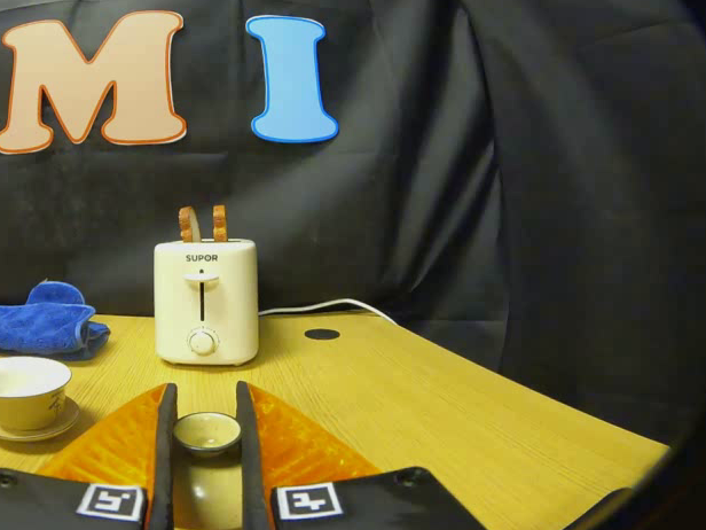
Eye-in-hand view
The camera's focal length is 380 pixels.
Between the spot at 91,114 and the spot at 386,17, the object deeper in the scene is the spot at 386,17.
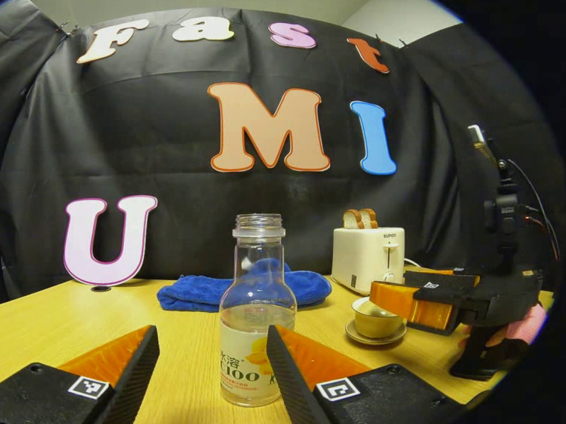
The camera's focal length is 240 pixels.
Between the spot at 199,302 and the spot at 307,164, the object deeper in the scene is the spot at 307,164.
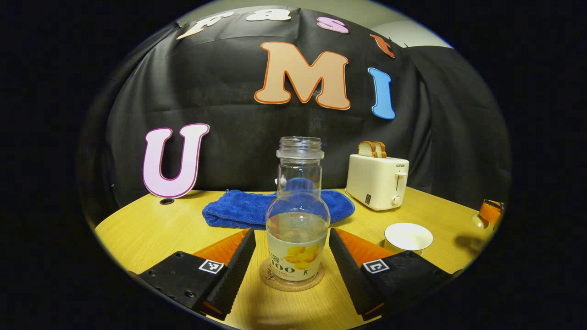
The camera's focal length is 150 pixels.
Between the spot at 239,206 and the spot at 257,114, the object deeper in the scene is the spot at 257,114.
